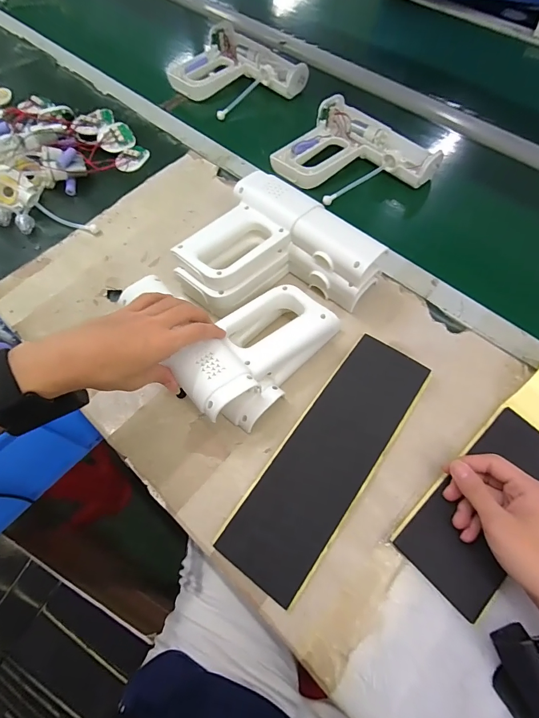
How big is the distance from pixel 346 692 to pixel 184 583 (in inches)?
11.17

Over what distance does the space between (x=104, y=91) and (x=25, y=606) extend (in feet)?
3.900

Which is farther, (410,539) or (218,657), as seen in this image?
(218,657)

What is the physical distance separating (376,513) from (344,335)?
213mm

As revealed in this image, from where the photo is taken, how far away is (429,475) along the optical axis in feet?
1.256

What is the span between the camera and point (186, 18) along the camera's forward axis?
4.381ft

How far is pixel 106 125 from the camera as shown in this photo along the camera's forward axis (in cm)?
64.6

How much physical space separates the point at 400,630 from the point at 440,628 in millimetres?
36

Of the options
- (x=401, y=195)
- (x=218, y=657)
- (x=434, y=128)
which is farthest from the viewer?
(x=434, y=128)

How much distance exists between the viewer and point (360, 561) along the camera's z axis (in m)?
0.365

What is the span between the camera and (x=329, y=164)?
58.6 cm

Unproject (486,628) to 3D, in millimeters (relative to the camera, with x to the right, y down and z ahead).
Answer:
(194, 241, 330)

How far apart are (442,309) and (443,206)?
511 millimetres

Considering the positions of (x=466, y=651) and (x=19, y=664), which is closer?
(x=466, y=651)

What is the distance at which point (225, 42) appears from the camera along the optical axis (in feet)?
2.436

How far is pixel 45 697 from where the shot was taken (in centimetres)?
85.2

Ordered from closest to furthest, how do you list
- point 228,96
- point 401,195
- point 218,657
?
point 218,657 → point 401,195 → point 228,96

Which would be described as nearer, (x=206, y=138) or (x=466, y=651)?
(x=466, y=651)

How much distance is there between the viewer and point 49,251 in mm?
579

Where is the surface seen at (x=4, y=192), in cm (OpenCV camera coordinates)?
(-40.8, -25.8, 56.8)

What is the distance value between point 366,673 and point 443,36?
129.2cm

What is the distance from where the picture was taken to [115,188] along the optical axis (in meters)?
0.624

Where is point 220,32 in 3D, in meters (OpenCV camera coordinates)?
(-0.098, -0.655, 0.737)
